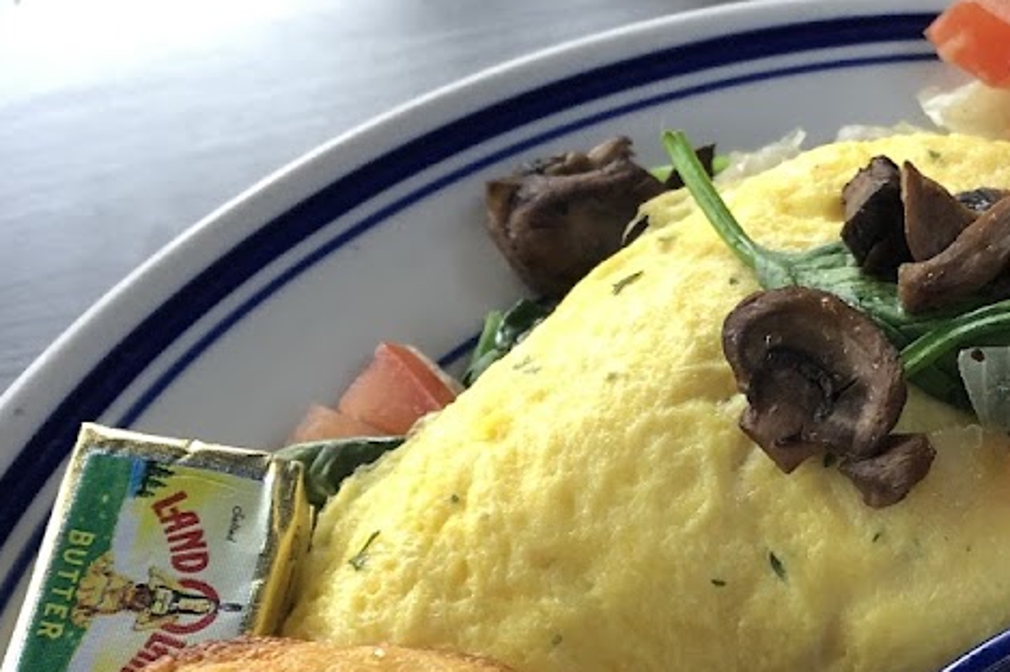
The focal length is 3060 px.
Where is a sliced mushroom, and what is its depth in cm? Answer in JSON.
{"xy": [812, 375], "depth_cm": 36.9}
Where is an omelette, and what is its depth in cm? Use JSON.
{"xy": [879, 602], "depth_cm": 36.7}
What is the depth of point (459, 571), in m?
0.375
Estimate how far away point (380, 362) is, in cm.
42.0
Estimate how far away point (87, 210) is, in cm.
49.2
